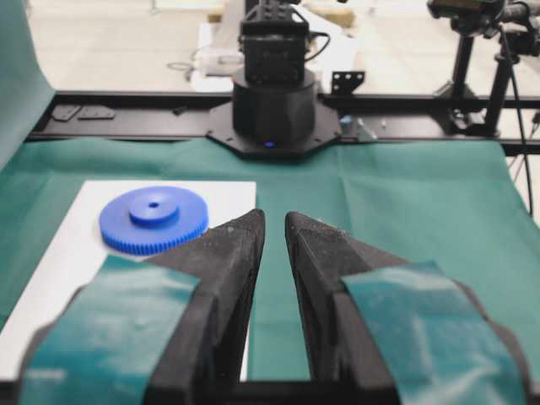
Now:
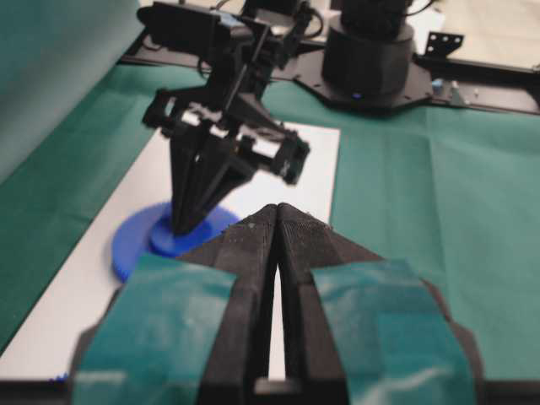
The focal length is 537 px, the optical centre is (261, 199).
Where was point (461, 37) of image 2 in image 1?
[363, 73]
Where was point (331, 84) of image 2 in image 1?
[243, 137]
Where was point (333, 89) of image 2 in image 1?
[246, 141]
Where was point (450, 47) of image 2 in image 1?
[354, 83]
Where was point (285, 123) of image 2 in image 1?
[201, 181]
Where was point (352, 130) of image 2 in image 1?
[267, 179]
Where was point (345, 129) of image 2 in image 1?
[260, 179]
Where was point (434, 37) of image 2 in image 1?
[337, 76]
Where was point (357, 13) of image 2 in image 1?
[261, 66]
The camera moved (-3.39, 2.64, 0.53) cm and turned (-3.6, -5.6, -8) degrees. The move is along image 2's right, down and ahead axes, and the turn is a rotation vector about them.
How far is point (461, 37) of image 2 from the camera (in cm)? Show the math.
Match in image 1: (363, 73)
Lens distortion: small
With the camera's turn undone = (363, 73) rotated by (3.6, 5.6, 8) degrees = (440, 53)
Shift in x = 440 - 461 = -21 px
Pixels from centre = 440 - 261 = 179 px
Depth = (focal length × move right - pixels from centre × move ahead) / shift = (537 × (-3.39) - 179 × 0.53) / (-21) = (-1820.43 - 94.87) / (-21) = -1915.3 / (-21) = 91.2 cm
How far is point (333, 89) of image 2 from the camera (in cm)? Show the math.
Match in image 1: (246, 141)
Lens distortion: small
With the camera's turn undone = (246, 141) rotated by (3.6, 5.6, 8) degrees = (309, 109)
Shift in x = 309 - 333 = -24 px
Pixels from centre = 309 - 261 = 48 px
Depth = (focal length × move right - pixels from centre × move ahead) / shift = (537 × (-3.39) - 48 × 0.53) / (-24) = (-1820.43 - 25.44) / (-24) = -1845.87 / (-24) = 76.9 cm
